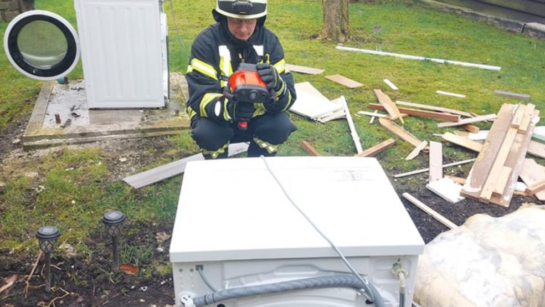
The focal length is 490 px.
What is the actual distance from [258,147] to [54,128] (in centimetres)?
190

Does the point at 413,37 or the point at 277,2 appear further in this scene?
the point at 277,2

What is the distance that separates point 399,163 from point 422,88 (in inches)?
73.0

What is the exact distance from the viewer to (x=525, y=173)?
3.83 meters

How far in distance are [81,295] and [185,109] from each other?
2.35 metres

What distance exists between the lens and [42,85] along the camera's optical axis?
199 inches

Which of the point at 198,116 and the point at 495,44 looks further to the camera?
the point at 495,44

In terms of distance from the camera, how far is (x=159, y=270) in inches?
107

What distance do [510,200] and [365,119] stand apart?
1.57 metres

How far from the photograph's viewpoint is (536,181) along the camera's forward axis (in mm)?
3729

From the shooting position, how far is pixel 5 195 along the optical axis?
330cm

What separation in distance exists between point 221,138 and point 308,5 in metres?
7.63

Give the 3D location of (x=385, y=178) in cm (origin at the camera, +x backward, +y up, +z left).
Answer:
(-186, -9, -43)

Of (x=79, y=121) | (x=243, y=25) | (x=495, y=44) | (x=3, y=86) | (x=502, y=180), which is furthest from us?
(x=495, y=44)

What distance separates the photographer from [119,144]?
13.2 ft

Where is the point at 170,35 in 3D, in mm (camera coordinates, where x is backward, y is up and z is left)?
(-7281, 1743, 1506)

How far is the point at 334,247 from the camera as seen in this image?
1450 mm

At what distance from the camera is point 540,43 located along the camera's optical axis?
7789mm

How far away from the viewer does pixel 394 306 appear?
5.26 feet

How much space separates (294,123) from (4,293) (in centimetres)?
275

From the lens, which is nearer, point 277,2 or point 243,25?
point 243,25

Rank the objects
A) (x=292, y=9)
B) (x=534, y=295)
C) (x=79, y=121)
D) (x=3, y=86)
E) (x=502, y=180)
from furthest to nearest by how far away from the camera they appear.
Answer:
(x=292, y=9) > (x=3, y=86) > (x=79, y=121) > (x=502, y=180) > (x=534, y=295)

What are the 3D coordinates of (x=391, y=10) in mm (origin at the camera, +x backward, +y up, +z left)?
(-9812, 2833, -2360)
